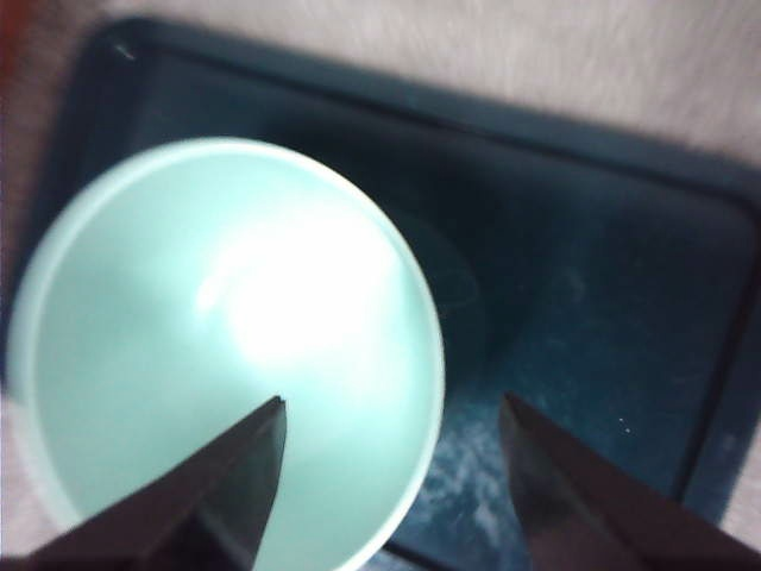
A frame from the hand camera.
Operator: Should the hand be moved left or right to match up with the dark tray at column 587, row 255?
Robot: right
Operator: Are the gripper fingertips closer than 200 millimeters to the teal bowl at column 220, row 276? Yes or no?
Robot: yes
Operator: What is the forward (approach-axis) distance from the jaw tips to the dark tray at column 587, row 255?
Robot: 58 millimeters
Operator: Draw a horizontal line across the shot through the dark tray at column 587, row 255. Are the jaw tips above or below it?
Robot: below
